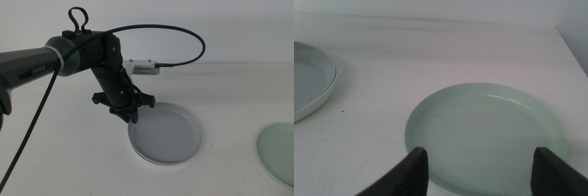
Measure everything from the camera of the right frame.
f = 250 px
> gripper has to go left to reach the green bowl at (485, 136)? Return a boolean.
False
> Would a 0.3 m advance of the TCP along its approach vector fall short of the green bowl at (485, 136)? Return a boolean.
False
